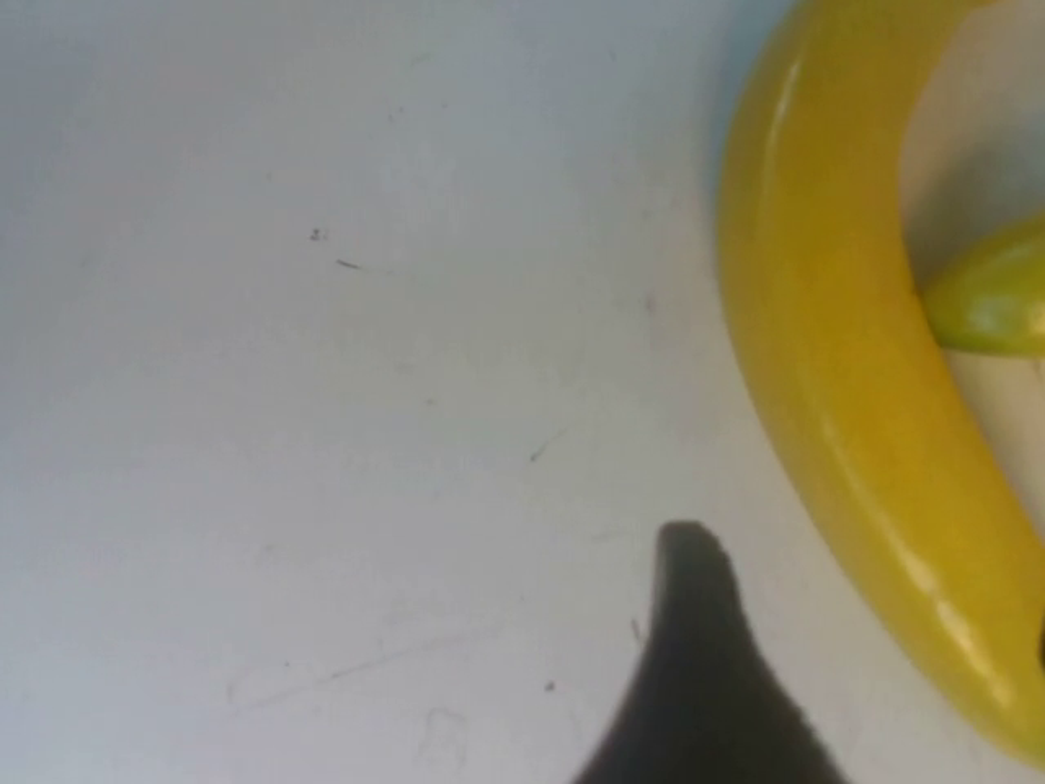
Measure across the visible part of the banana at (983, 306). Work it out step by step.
Actual span ≈ 2.4 cm
Edges: (983, 240), (983, 351)
Span in pixels = 351 − 240 = 111 px
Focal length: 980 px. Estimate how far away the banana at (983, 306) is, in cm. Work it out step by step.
Depth = focal length × actual span ÷ span in pixels = 980 × 2.4 ÷ 111 = 21.2 cm
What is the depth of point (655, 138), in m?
0.244
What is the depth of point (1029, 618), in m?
0.193
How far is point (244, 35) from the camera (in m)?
0.255
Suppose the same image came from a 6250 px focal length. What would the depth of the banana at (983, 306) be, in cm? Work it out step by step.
Depth = focal length × actual span ÷ span in pixels = 6250 × 2.4 ÷ 111 = 135.1 cm
